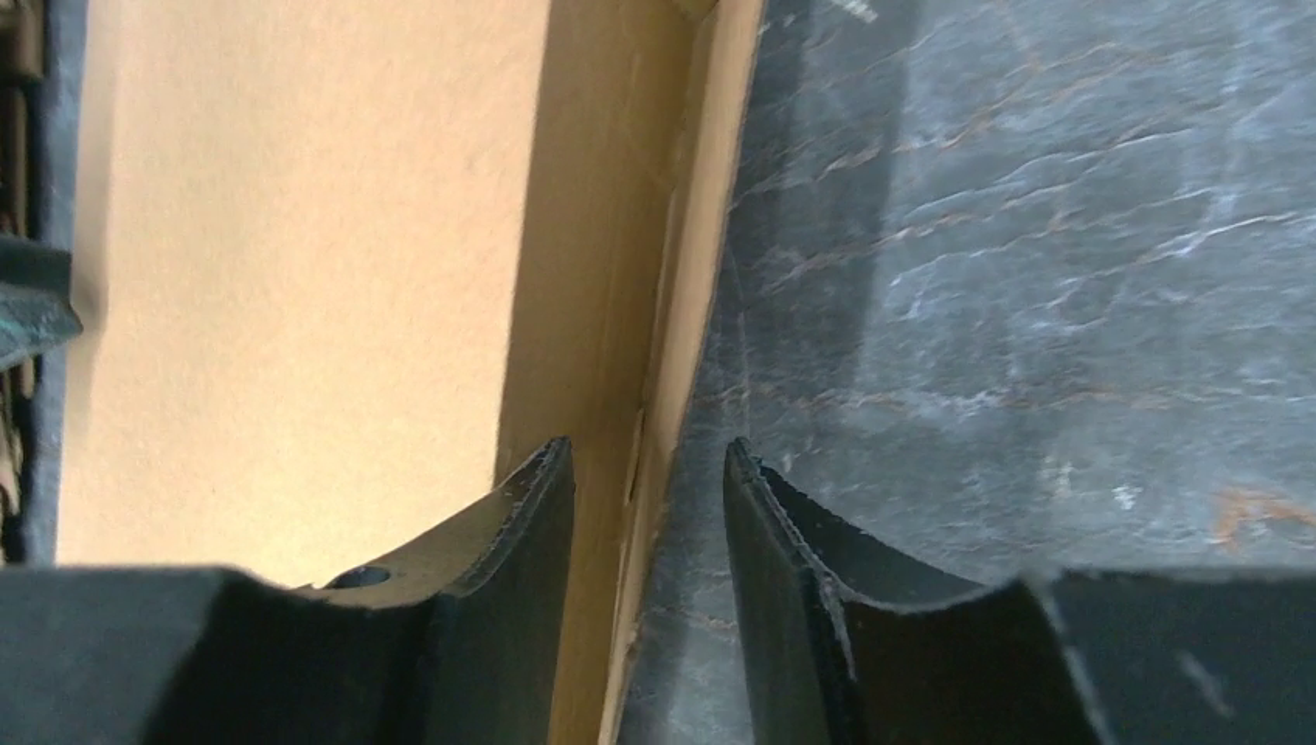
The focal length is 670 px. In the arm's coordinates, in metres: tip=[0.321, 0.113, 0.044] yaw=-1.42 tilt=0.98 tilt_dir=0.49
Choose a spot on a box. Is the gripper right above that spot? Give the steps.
Box: pixel (404, 187)
Going straight down, the gripper lands at: (708, 438)
Offset right in the image ≈ -0.046 m
Offset up in the image ≈ 0.058 m
Image right, in the arm's axes = (cos(yaw), sin(yaw)) = (cos(-1.42), sin(-1.42)) = (0.150, -0.989)
Image up, in the arm's axes = (-sin(yaw), cos(yaw)) = (0.989, 0.150)
Move = offset right × image right + offset up × image up = -0.046 × (0.150, -0.989) + 0.058 × (0.989, 0.150) = (0.050, 0.054) m
Goal = tip + move = (0.321, 0.113) + (0.050, 0.054) = (0.371, 0.167) m
Length of the move = √(0.050² + 0.054²) = 0.074 m
Lined up (within 0.02 m)? 0.074 ≥ 0.02, so no
